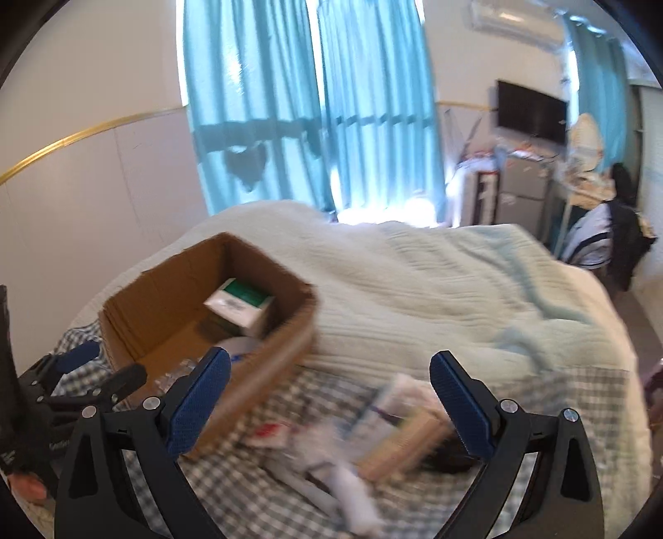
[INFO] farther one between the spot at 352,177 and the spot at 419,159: The spot at 352,177.
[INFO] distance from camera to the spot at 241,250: 0.4 metres.
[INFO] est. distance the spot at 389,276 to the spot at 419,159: 1.9 metres.
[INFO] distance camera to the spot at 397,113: 1.8 metres.
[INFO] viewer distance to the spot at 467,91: 1.4 metres.
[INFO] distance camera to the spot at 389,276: 0.6 metres.
